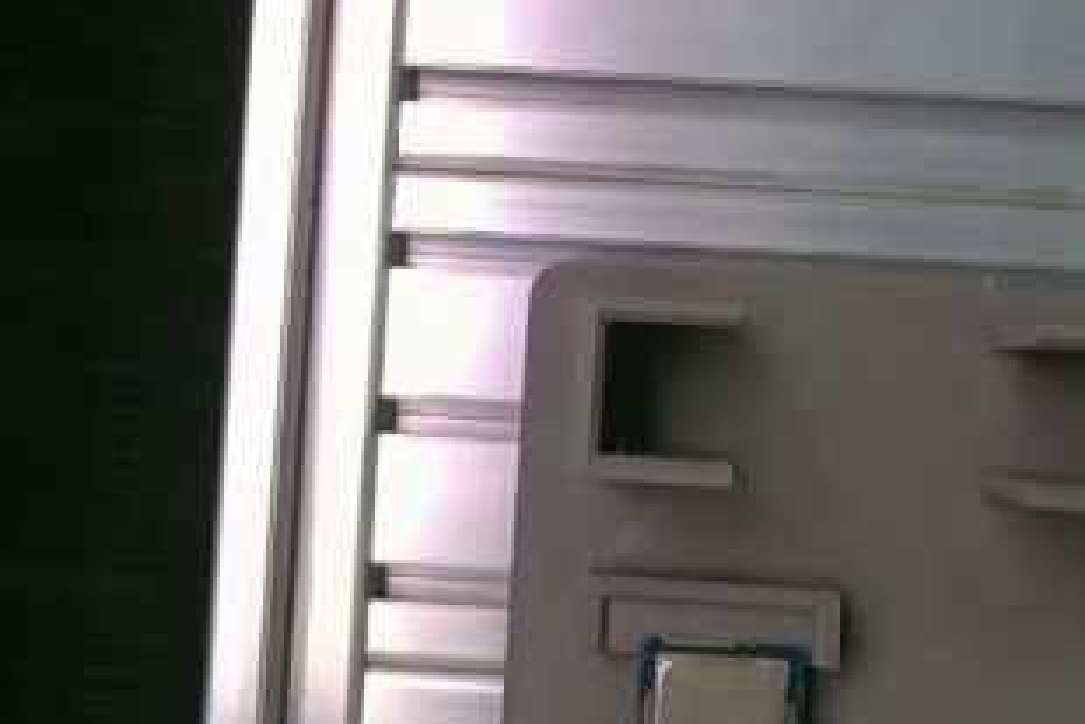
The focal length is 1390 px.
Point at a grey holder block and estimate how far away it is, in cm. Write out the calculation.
Position in the image: (680, 610)
Endpoints: (590, 612), (838, 630)
Apparent span = √((838 − 590)² + (630 − 612)²) = 249 px
Physical span ≈ 5.6 cm
Depth = focal length × physical span ÷ apparent span = 1390 × 5.6 ÷ 249 = 31.3 cm
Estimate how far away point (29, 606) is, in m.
1.202
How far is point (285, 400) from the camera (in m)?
0.336
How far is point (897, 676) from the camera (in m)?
0.322
